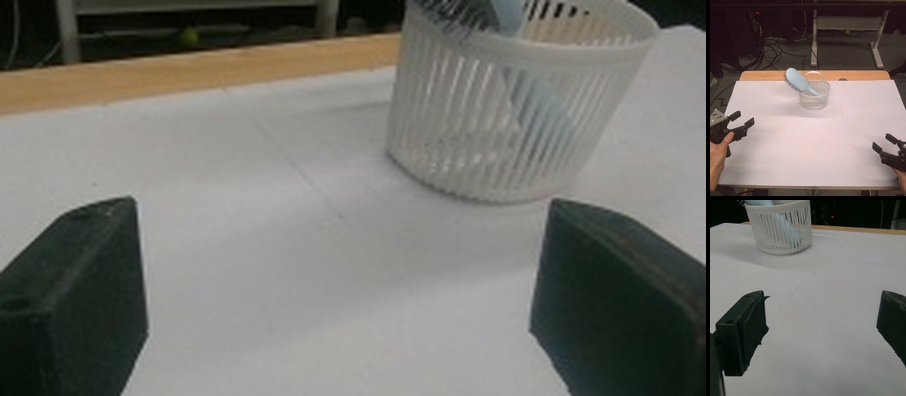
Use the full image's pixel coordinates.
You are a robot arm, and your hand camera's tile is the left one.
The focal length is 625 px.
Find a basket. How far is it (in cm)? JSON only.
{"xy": [515, 101], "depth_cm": 30.6}
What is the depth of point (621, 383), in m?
0.088
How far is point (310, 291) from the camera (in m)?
0.282
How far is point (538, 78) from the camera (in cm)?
29.7
